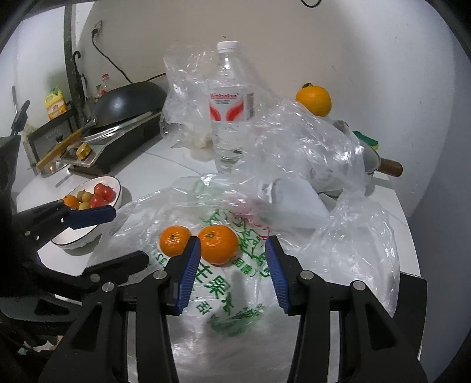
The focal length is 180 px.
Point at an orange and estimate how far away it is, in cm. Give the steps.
Position in the image: (220, 242)
Opposite edges: (215, 225), (222, 264)
Apparent size = √((222 - 215)² + (264 - 225)²) = 40 px
True size ≈ 4.2 cm
Distance from the camera = focal length × true size / apparent size = 180 × 4.2 / 40 = 18.9 cm
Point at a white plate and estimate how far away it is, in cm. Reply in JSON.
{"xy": [82, 238], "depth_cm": 18.5}
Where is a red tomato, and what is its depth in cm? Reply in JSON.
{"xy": [97, 201], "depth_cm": 25.1}
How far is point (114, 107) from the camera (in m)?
0.403
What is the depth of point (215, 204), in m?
0.201
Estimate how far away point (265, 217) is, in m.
0.189
